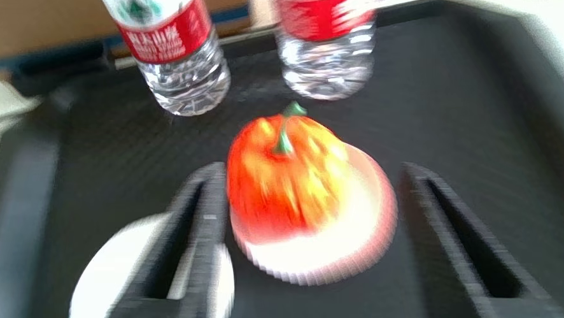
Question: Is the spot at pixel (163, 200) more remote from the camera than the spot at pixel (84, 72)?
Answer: no

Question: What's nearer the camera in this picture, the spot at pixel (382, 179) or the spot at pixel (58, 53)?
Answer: the spot at pixel (382, 179)

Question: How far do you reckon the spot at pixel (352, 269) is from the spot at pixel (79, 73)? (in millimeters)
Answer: about 323 mm

